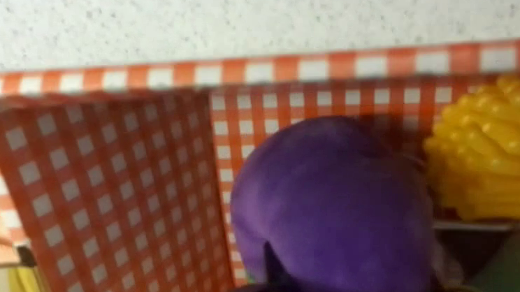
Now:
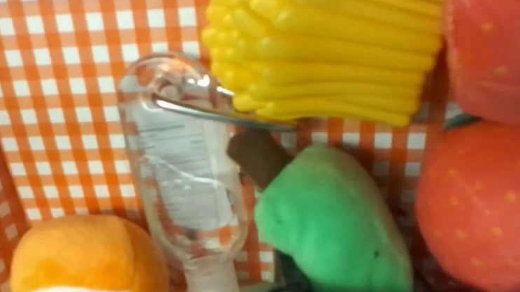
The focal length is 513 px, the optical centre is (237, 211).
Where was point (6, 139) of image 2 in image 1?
[228, 214]
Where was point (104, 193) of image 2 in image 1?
hidden
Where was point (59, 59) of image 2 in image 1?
hidden
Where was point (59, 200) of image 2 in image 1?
hidden
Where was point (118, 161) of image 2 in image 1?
hidden
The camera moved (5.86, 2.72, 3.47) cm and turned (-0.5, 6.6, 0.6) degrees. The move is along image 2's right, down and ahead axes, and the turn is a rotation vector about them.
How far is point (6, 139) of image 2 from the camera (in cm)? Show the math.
Match in image 1: (228, 214)
Lens distortion: small
With the camera's turn undone = (228, 214) rotated by (0.5, -6.6, -0.6) degrees = (169, 210)
Shift in x = 169 - 6 = 163 px
Pixels from centre = 169 - 237 = -68 px
Depth = (focal length * move right - pixels from centre * move ahead) / shift = (513 * 5.86 - (-68) * 3.47) / 163 = (3006.18 - (-235.96)) / 163 = 3242.14 / 163 = 19.9 cm
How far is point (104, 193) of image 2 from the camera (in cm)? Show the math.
Match in image 1: hidden, so can't triangulate
Estimated depth ~ 20.7 cm
